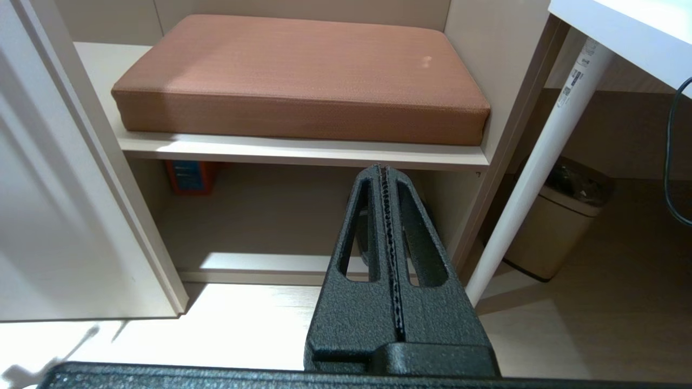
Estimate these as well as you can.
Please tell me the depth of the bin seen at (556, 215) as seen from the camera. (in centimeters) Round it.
approx. 83 centimeters
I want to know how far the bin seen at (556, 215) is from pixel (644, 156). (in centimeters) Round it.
approx. 80 centimeters
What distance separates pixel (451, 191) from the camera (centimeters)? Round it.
approx. 85 centimeters
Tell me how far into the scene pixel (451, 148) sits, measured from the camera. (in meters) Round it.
approx. 0.68 meters
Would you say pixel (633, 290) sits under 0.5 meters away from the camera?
no
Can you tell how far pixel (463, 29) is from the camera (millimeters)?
approx. 805 millimeters
